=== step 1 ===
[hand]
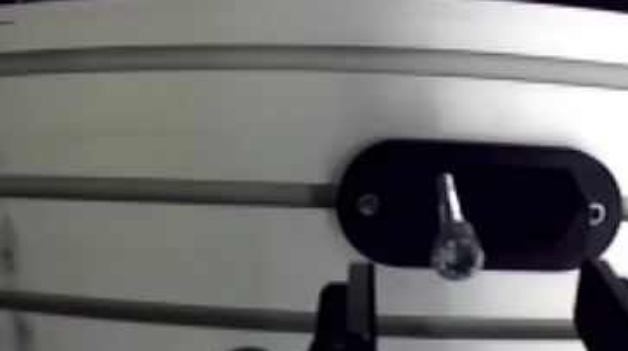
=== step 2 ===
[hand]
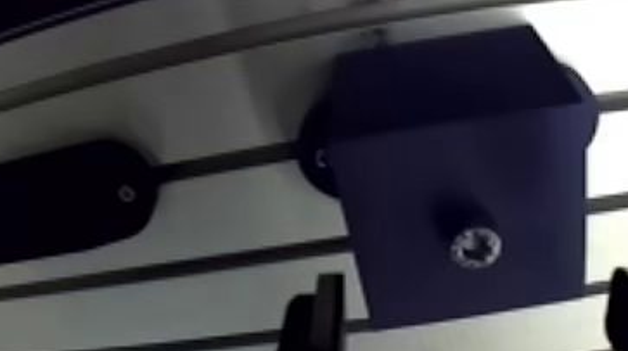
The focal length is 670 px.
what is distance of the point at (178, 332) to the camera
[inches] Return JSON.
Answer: {"estimate_in": 12.8}
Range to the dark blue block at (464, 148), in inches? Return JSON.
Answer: {"estimate_in": 7.3}
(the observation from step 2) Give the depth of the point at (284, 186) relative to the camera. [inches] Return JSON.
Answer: {"estimate_in": 10.9}
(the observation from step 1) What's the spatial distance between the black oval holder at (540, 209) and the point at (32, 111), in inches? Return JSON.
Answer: {"estimate_in": 7.7}
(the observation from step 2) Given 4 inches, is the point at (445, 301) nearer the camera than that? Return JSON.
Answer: {"estimate": false}
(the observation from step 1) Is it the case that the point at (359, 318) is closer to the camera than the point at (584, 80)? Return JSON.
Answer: {"estimate": true}
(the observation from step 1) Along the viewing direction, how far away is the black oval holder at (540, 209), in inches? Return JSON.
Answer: {"estimate_in": 8.7}
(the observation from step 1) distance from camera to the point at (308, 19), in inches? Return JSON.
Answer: {"estimate_in": 9.1}
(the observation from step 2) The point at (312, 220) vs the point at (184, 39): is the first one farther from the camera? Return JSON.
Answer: {"estimate": true}
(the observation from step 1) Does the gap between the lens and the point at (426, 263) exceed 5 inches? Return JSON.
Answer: {"estimate": true}
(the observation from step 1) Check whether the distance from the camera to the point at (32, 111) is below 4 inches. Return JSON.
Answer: {"estimate": false}
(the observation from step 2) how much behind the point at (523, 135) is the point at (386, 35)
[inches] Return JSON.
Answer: {"estimate_in": 2.3}
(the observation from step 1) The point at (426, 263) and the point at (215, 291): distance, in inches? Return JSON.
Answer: {"estimate_in": 3.2}
